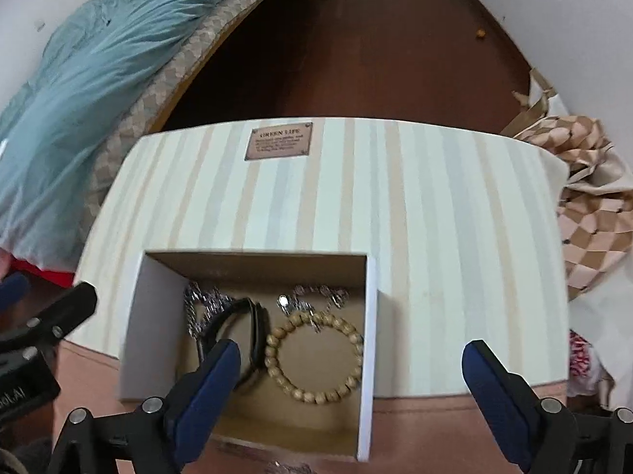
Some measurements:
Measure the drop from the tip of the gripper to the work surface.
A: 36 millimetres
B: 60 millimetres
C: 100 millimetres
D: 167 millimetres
C

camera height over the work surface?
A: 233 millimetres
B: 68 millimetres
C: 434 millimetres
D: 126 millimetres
A

